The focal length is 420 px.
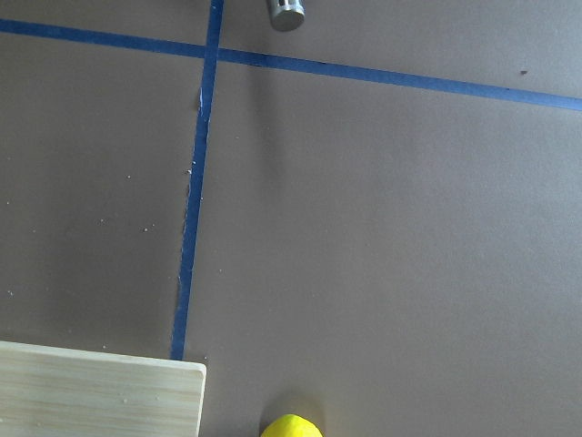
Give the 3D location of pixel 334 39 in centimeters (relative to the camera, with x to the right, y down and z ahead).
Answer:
(3.4, -14.5, 34.3)

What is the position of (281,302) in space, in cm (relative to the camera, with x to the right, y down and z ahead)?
(-0.9, 6.9, 33.7)

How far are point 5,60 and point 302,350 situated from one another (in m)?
0.323

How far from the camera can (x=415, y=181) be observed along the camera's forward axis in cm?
34.7

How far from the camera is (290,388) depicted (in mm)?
336

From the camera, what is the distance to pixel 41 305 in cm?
32.2

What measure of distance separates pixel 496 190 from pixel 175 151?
26.6cm

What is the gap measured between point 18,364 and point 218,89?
0.254 meters

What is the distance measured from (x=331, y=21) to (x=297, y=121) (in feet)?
0.285

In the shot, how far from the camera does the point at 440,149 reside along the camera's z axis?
1.146 feet

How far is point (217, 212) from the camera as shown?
33.4 centimetres

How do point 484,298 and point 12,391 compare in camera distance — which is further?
point 484,298

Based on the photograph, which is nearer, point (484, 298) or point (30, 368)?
point (30, 368)

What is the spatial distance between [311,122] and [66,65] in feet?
0.641

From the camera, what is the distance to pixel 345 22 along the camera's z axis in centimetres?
34.4

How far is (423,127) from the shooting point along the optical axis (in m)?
0.348

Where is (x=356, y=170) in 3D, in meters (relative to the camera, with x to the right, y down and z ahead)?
(0.053, -0.038, 0.343)

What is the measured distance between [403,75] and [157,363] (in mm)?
301

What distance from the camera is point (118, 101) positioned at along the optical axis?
32.8cm

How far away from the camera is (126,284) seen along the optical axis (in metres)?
0.327
